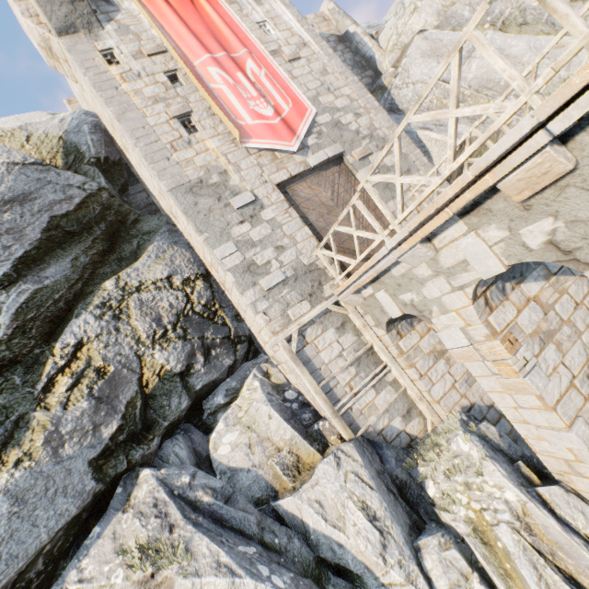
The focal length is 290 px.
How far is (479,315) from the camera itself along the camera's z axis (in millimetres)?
5352

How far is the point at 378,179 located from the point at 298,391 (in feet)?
21.1

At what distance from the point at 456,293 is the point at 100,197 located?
10.8m

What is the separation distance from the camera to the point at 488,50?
10.1 ft

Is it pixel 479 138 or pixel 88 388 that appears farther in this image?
pixel 88 388

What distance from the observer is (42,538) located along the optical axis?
18.2ft

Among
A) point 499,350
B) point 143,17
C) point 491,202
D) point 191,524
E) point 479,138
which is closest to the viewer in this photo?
point 479,138

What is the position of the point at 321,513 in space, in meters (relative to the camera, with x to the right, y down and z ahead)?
(0.55, 4.44, 5.99)

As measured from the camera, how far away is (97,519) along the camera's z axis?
6707 mm

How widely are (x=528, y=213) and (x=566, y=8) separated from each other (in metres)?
2.02

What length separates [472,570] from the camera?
5434mm

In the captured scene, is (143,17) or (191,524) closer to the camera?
(191,524)

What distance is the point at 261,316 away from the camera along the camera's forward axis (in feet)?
26.7

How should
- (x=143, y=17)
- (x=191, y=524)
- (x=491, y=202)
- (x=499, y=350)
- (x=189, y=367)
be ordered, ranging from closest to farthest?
(x=491, y=202)
(x=499, y=350)
(x=191, y=524)
(x=189, y=367)
(x=143, y=17)

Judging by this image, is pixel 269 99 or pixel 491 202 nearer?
pixel 491 202

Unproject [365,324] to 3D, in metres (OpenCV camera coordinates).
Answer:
(2.06, 0.87, 8.52)

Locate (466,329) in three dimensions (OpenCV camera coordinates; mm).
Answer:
(3328, 687, 5711)

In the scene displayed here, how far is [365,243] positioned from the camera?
9.88 m

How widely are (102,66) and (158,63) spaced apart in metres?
1.73

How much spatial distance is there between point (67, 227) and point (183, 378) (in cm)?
581

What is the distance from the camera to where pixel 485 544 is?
571 centimetres

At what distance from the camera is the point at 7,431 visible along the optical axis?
616 cm

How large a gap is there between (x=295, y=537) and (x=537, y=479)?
5.05m
